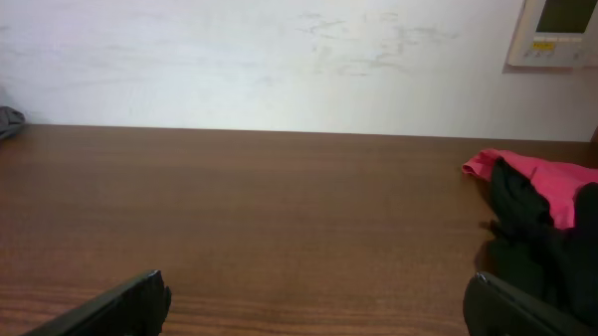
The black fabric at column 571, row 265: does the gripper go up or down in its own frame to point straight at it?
down
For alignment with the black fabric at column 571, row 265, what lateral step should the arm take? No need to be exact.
right by 24 cm
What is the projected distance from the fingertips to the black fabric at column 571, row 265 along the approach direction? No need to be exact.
16 cm
